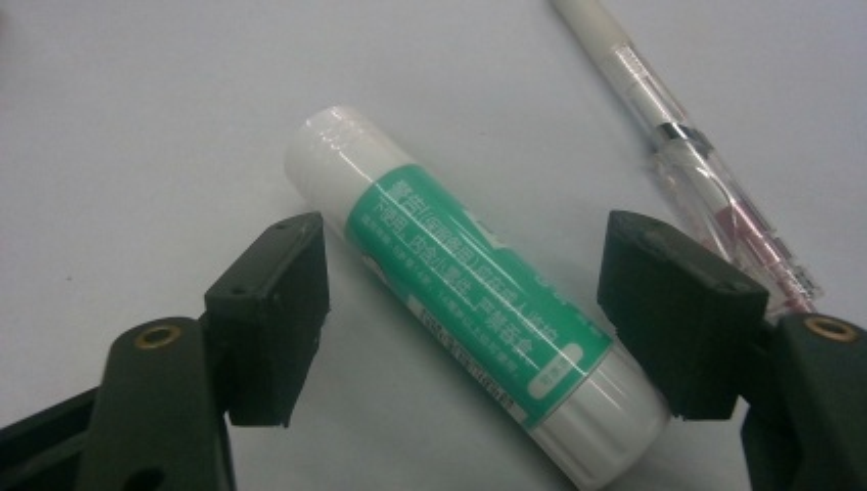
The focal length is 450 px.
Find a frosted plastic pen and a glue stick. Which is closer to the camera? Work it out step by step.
Frosted plastic pen: at (731, 226), depth ≈ 11.0 cm
Glue stick: at (549, 365), depth ≈ 8.0 cm
Compare the depths: 8.0 < 11.0
Closer: glue stick
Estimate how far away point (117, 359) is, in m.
0.061
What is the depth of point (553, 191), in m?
0.125
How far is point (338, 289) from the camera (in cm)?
11.4
